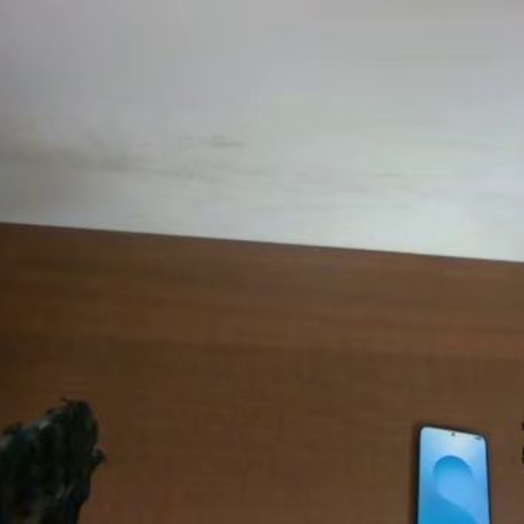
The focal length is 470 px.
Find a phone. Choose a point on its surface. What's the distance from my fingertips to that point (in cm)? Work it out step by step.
Where the fingertips would meet: pixel (315, 430), depth ≈ 9.5 cm
Phone: pixel (453, 450), depth ≈ 51.1 cm
Ahead = object depth - fingertip depth = 51.1 - 9.5 = 41.6 cm
Right of the fingertips ≈ 14.5 cm
Down from the fingertips ≈ 16.9 cm
Straight-line distance = √(ahead² + right² + down²) = √(41.6² + 14.5² + 16.9²) = 47.2 cm
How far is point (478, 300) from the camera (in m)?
0.63
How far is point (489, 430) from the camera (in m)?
0.54
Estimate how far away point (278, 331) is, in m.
0.58
